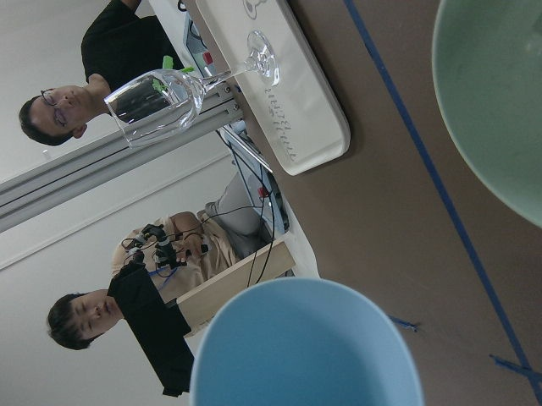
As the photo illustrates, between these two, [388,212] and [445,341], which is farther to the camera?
[445,341]

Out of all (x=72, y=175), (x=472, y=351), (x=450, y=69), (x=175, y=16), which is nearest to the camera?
(x=450, y=69)

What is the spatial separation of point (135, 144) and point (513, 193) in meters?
0.387

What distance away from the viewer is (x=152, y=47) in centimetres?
147.4

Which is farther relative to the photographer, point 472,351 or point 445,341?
point 445,341

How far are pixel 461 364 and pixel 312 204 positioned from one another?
11.26 inches

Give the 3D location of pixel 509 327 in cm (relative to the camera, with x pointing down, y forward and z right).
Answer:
(10.4, 33.3, 20.2)

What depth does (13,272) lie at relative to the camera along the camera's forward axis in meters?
2.250

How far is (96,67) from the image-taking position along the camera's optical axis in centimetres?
149.9

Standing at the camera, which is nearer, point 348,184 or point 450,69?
point 450,69

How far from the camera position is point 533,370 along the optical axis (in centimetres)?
33.1

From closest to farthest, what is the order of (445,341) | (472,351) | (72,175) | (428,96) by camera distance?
(428,96), (472,351), (445,341), (72,175)

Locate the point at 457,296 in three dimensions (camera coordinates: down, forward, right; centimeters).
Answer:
(8.8, 38.0, 18.0)

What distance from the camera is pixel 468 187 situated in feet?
0.967

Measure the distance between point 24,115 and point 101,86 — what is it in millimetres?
283

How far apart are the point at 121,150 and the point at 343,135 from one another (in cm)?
38.3

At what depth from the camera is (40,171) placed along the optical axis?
58.9cm

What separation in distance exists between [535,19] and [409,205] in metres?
0.214

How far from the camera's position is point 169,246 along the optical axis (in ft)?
4.379

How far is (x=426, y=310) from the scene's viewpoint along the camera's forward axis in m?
0.448

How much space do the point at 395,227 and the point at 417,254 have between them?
0.116 feet

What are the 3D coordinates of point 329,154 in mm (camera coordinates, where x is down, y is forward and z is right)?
(-58, 446, 65)

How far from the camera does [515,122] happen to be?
0.645ft
